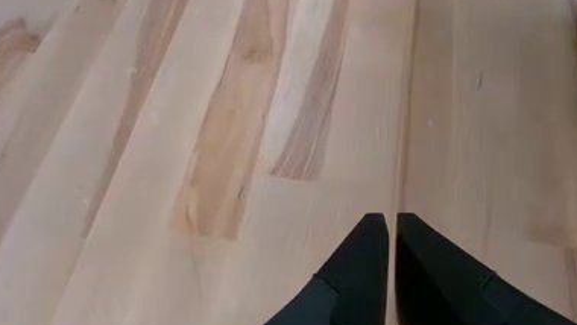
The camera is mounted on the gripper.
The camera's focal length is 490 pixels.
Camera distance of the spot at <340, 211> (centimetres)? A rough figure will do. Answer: 32 centimetres
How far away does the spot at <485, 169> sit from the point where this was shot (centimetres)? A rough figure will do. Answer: 33 centimetres
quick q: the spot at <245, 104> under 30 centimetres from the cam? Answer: No
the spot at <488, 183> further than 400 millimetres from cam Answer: No
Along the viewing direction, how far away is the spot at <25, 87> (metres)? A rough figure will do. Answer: 0.37 metres
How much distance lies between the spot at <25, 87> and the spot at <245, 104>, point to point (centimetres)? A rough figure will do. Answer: 15 centimetres
